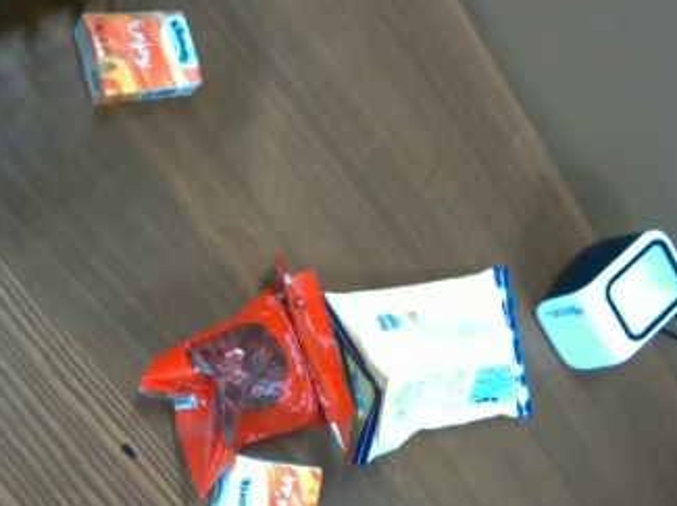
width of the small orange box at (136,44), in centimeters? 7.5 centimeters
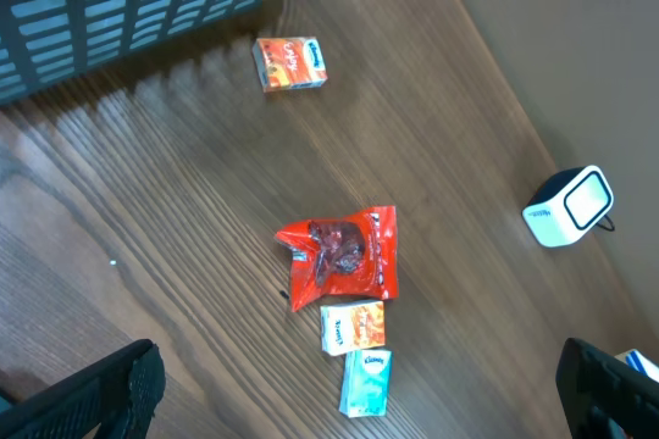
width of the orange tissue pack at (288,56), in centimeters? 7.5 centimeters
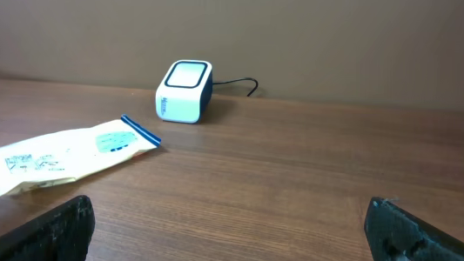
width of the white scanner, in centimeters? 10.5 centimeters
